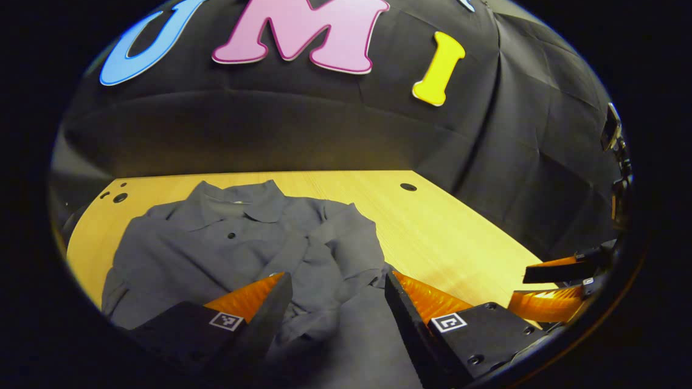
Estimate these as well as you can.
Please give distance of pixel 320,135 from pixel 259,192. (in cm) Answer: 21.9 centimeters
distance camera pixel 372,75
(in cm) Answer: 38.9 centimeters
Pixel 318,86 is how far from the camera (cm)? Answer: 36.9 centimeters
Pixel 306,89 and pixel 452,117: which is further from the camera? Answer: pixel 452,117
